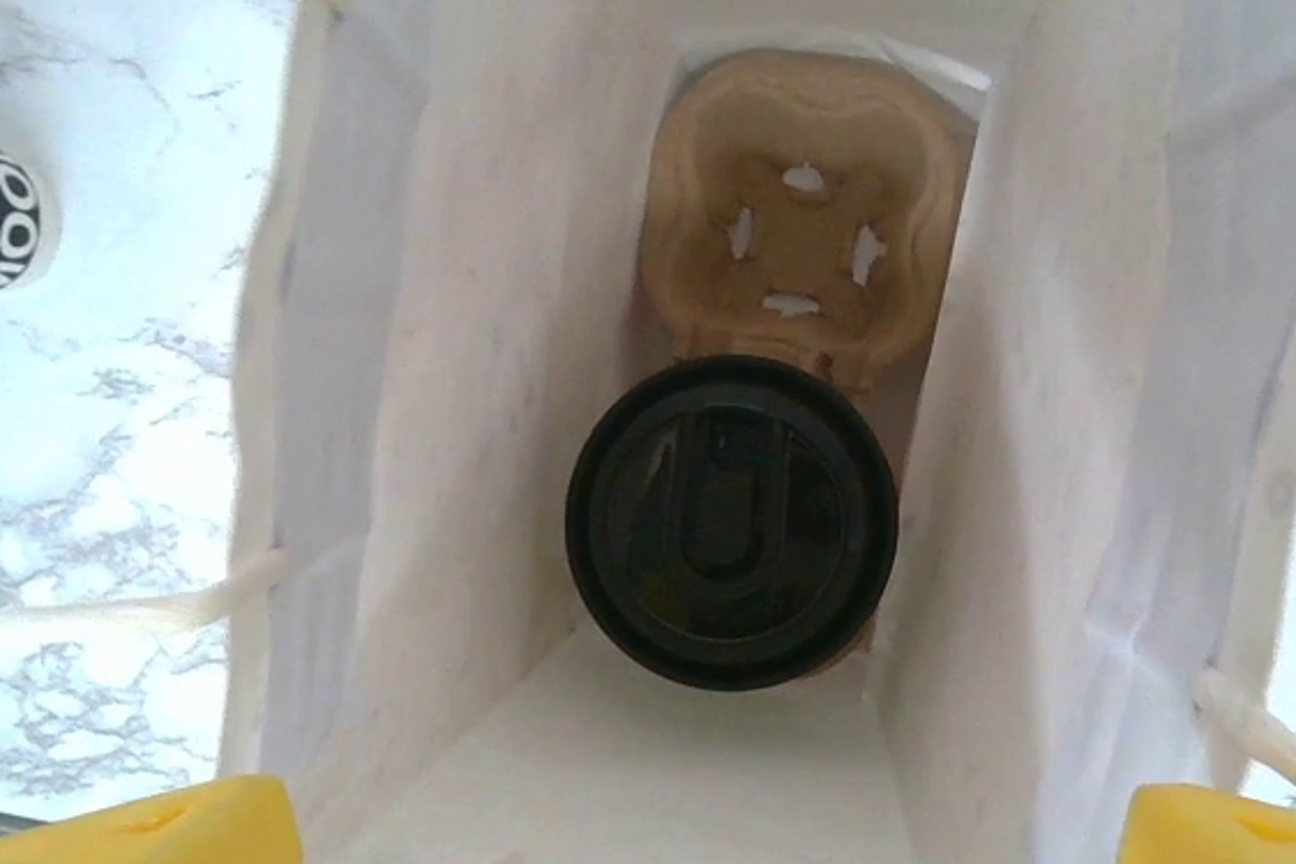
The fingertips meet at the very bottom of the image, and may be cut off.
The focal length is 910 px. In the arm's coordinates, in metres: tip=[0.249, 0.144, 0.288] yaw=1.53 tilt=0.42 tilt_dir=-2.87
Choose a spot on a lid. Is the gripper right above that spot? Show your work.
Lid: pixel (732, 512)
Spot straight below the gripper: (785, 602)
Offset right in the picture ≈ -0.014 m
Offset up in the picture ≈ 0.022 m
Picture right, in the arm's axes = (cos(yaw), sin(yaw)) = (cos(1.53), sin(1.53)) = (0.041, 0.999)
Picture up, in the arm's axes = (-sin(yaw), cos(yaw)) = (-0.999, 0.041)
Move = offset right * picture right + offset up * picture up = -0.014 * (0.041, 0.999) + 0.022 * (-0.999, 0.041) = (-0.023, -0.013) m
Goal = tip + move = (0.249, 0.144) + (-0.023, -0.013) = (0.226, 0.131) m
Distance to move = sqrt((-0.023)^2 + (-0.013)^2) = 0.026 m
Lined up (within 0.02 m)? 0.026 >= 0.02, so no
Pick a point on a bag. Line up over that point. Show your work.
Bag: pixel (552, 835)
Spot straight below the gripper: (785, 602)
Offset right in the picture ≈ -0.042 m
Offset up in the picture ≈ -0.039 m
Picture right, in the arm's axes = (cos(yaw), sin(yaw)) = (cos(1.53), sin(1.53)) = (0.041, 0.999)
Picture up, in the arm's axes = (-sin(yaw), cos(yaw)) = (-0.999, 0.041)
Move = offset right * picture right + offset up * picture up = -0.042 * (0.041, 0.999) + (-0.039) * (-0.999, 0.041) = (0.037, -0.044) m
Goal = tip + move = (0.249, 0.144) + (0.037, -0.044) = (0.286, 0.100) m
Distance to move = sqrt(0.037^2 + (-0.044)^2) = 0.057 m
Lined up before moving (within 0.02 m)? 0.057 >= 0.02, so no
